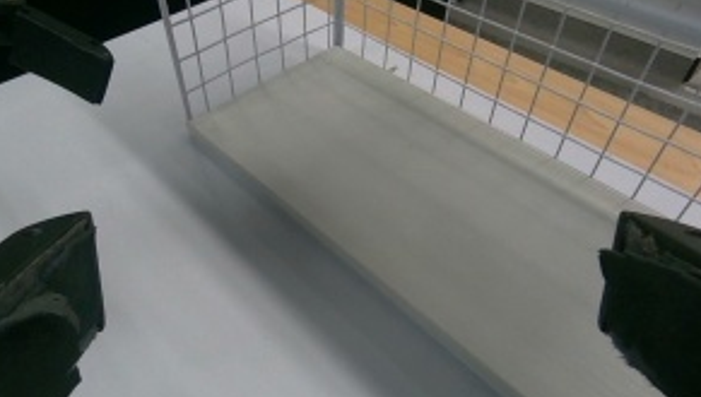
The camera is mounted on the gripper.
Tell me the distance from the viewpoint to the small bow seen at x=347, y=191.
I'd need a view that shows the small bow, and this one doesn't.
